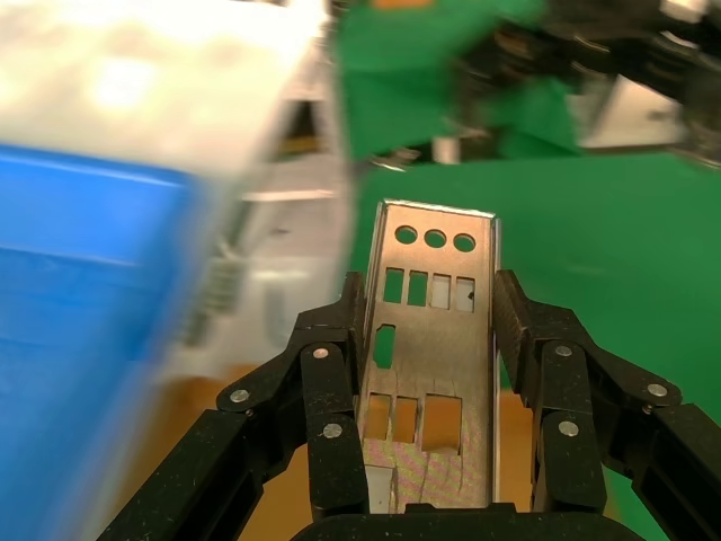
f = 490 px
depth at the spot at x=580, y=260: 640 millimeters
true distance the spot at x=407, y=188 to the spot at x=587, y=170: 295 millimeters
the spot at x=621, y=188 ↔ the spot at x=588, y=309 distance: 263 millimeters
dist the spot at x=678, y=203 to the spot at x=528, y=256: 256 millimeters
the spot at x=678, y=203 camera depth: 691 millimeters
the spot at x=528, y=256-the spot at x=587, y=170 closer to camera: the spot at x=528, y=256
